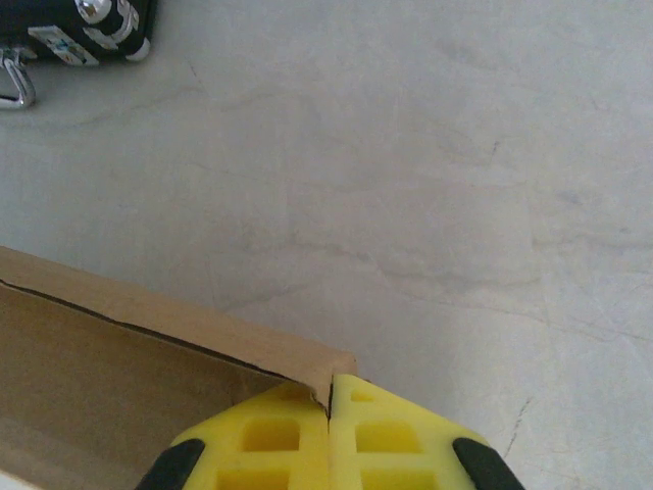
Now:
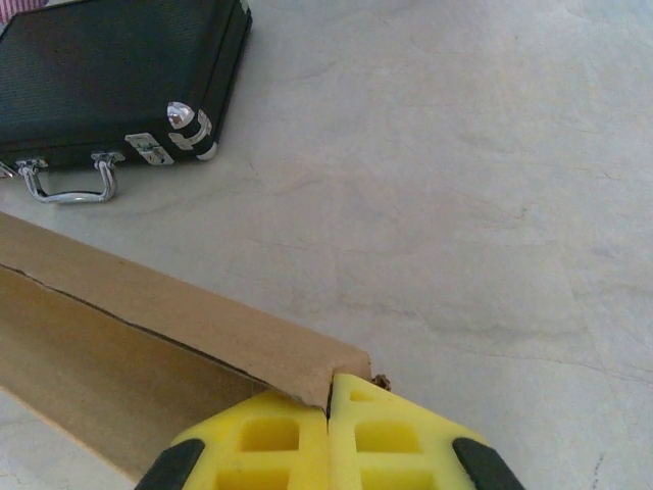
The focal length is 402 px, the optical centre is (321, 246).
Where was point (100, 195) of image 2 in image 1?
[16, 101]
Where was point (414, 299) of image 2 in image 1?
[369, 241]
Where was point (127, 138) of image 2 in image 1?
[30, 32]
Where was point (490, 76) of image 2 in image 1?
out of view
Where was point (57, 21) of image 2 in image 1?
out of view
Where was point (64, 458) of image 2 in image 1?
hidden
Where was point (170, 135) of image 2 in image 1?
[86, 30]
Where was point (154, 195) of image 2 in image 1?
[82, 104]
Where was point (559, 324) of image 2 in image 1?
[513, 274]
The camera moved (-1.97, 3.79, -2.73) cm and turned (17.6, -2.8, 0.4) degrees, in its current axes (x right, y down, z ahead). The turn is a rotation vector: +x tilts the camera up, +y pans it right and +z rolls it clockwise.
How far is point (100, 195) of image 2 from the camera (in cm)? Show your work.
Same point in image 1: (16, 101)
Lens distortion: small
Without the rotation = (16, 101) rotated by (-17.6, 2.8, -0.4) degrees = (61, 235)
Parallax in y = 235 - 195 = 40 px
Pixels from centre = 235 - 246 = -11 px
Depth = (focal length * move down - pixels from centre * move ahead) / parallax = (402 * 3.79 - (-11) * (-2.73)) / 40 = (1523.58 - 30.03) / 40 = 1493.55 / 40 = 37.3 cm
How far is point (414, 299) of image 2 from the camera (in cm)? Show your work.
Same point in image 1: (369, 241)
Lens distortion: small
Without the rotation = (369, 241) rotated by (-17.6, 2.8, -0.4) degrees = (392, 368)
Parallax in y = 368 - 299 = 69 px
Pixels from centre = 368 - 246 = 122 px
Depth = (focal length * move down - pixels from centre * move ahead) / parallax = (402 * 3.79 - 122 * (-2.73)) / 69 = (1523.58 - (-333.06)) / 69 = 1856.64 / 69 = 26.9 cm
